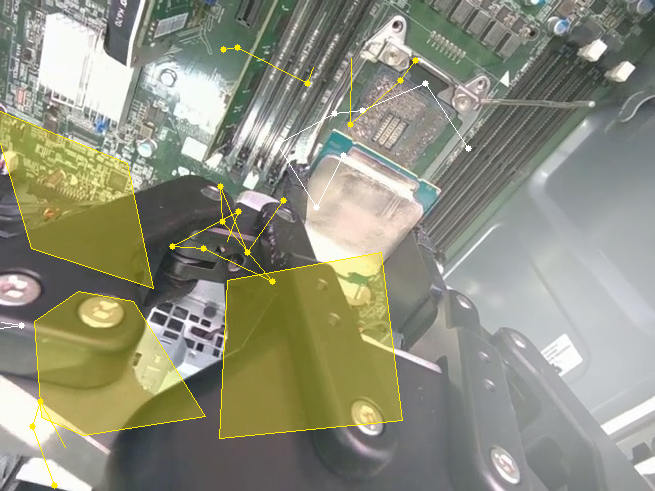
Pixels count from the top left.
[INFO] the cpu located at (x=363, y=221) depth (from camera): 0.147 m
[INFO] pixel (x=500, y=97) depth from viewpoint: 0.222 m
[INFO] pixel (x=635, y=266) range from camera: 0.170 m
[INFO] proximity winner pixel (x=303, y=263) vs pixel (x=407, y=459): pixel (x=407, y=459)
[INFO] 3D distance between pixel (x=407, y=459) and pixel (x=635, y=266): 0.159 m
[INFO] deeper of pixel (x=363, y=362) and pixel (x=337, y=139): pixel (x=337, y=139)
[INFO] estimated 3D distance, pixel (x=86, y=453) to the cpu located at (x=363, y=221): 0.110 m
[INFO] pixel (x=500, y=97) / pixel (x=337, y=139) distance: 0.136 m
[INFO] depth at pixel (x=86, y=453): 0.054 m
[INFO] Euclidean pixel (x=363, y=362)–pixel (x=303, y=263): 0.028 m
